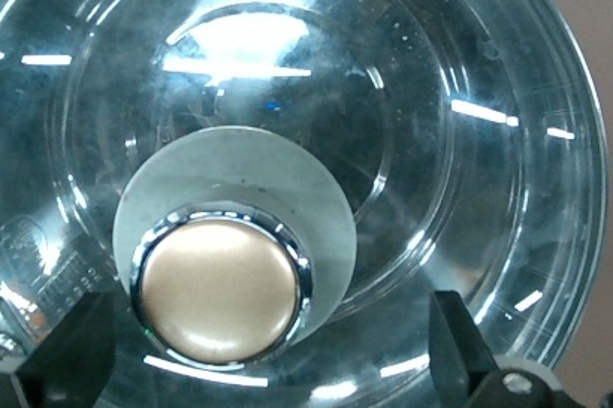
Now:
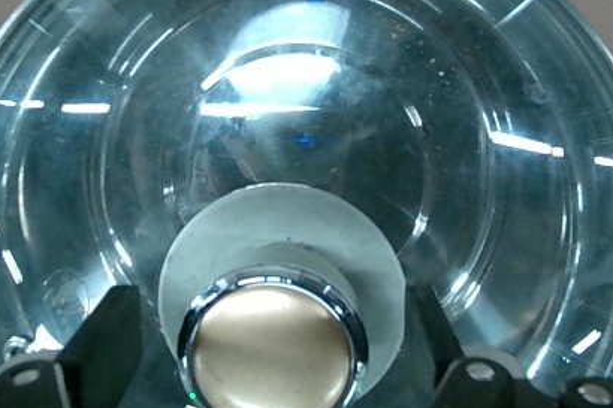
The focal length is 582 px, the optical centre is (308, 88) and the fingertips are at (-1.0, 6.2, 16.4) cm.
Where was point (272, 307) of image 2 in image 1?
[223, 242]
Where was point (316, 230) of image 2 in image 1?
[270, 173]
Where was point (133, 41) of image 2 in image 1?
out of view
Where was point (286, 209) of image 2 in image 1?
[241, 151]
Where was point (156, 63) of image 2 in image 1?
[121, 16]
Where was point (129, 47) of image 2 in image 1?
out of view
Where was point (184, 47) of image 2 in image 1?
[150, 0]
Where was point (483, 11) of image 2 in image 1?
out of view
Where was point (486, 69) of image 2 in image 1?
[449, 35]
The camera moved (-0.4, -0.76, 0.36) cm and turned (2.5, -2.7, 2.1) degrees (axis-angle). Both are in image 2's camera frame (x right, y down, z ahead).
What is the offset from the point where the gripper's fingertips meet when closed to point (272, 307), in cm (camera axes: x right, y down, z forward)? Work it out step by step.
In image 1: (223, 242)
Lens distortion: small
Without the rotation = (223, 242) rotated by (-2.5, 2.7, -2.1) degrees = (256, 271)
Shift in y = 271 - 307 = -36 px
Pixels from centre = 271 - 88 = 183 px
Depth = (focal length * move down - pixels from centre * move ahead) / shift = (582 * (-0.76) - 183 * 0.36) / (-36) = (-442.32 - 65.88) / (-36) = -508.2 / (-36) = 14.1 cm
Right of the camera = (x - centre x) * depth / focal length = (272 - 308) * 14.1 / 582 = -0.9 cm
Down from the camera = (y - centre y) * depth / focal length = (307 - 88) * 14.1 / 582 = 5.3 cm
Offset = (right, down, depth) - fingertips = (-0.9, 5.3, 14.1) - (-1.0, 6.2, 16.4) = (0.1, -0.9, -2.3) cm
Between the fingers? maybe
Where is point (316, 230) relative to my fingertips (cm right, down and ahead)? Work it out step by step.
In image 1: (270, 173)
Lens distortion: small
Without the rotation = (270, 173) rotated by (-2.5, 2.7, -2.1) degrees = (301, 200)
Shift in y = 200 - 230 = -30 px
Pixels from centre = 200 - 88 = 112 px
Depth = (focal length * move down - pixels from centre * move ahead) / shift = (582 * (-0.76) - 112 * 0.36) / (-30) = (-442.32 - 40.32) / (-30) = -482.64 / (-30) = 16.1 cm
Right of the camera = (x - centre x) * depth / focal length = (316 - 308) * 16.1 / 582 = 0.2 cm
Down from the camera = (y - centre y) * depth / focal length = (230 - 88) * 16.1 / 582 = 3.9 cm
Offset = (right, down, depth) - fingertips = (0.2, 3.9, 16.1) - (-1.0, 6.2, 16.4) = (1.2, -2.3, -0.3) cm
Between the fingers? no
